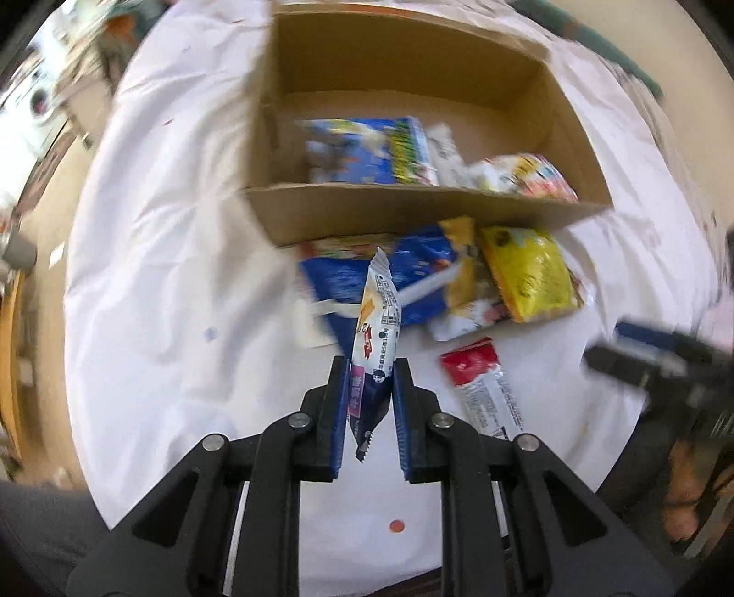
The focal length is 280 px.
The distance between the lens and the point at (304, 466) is 6.5 cm.
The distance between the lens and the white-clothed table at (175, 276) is 18.6 cm.
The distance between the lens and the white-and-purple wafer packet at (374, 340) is 11.4 cm.
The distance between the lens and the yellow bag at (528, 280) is 16.7 cm.
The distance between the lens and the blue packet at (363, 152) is 17.4 cm.
